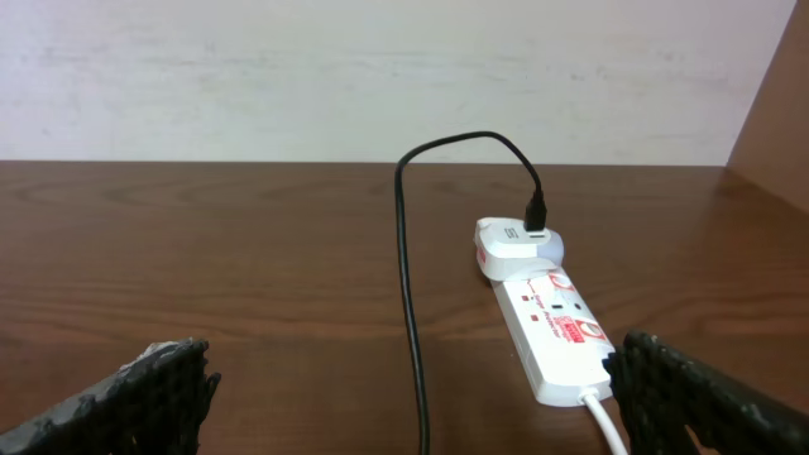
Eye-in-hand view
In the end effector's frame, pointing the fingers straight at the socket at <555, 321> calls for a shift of 116mm right and 123mm down.
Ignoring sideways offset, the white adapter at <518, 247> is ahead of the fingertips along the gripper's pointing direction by 227mm.
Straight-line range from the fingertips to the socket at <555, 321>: 247mm.
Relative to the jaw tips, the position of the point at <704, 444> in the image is lower.
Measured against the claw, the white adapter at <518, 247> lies right.
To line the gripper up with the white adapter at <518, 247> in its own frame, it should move 95mm right and 84mm down.
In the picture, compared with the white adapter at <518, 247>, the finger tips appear lower.
